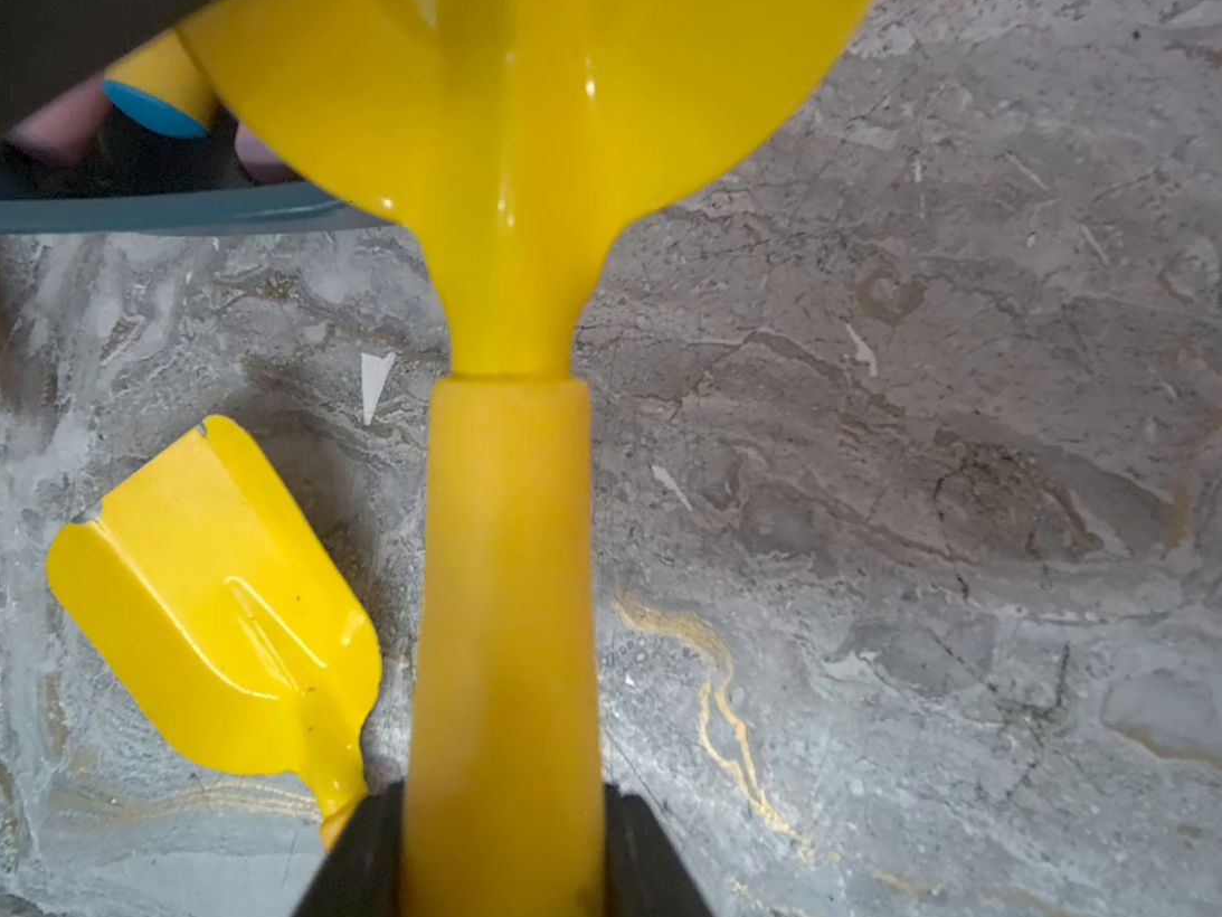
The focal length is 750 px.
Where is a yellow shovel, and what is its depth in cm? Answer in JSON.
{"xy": [197, 579], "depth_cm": 20.8}
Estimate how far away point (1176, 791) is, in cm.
16.9
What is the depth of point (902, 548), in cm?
18.1
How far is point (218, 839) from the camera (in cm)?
22.1
